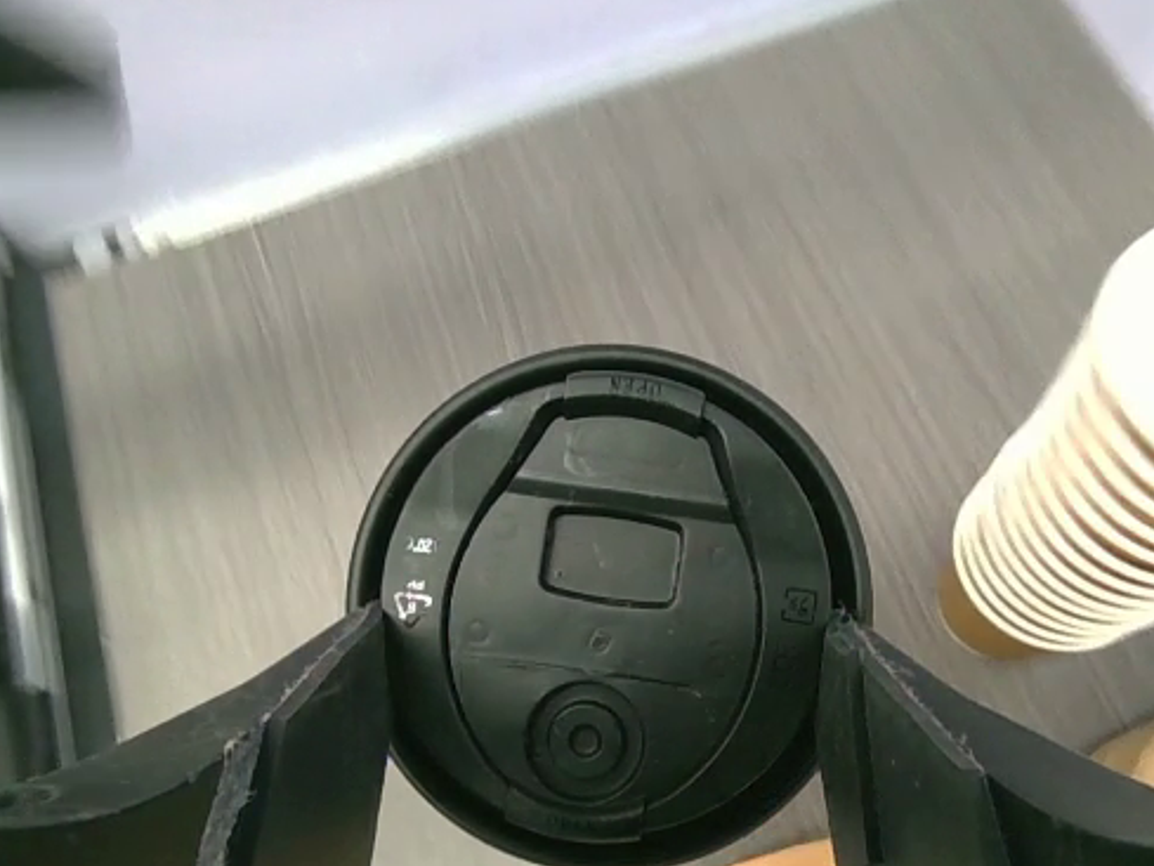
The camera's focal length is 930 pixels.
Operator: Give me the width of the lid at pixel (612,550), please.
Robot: roughly 7.7 cm
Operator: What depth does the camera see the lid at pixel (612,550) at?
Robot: roughly 14.8 cm
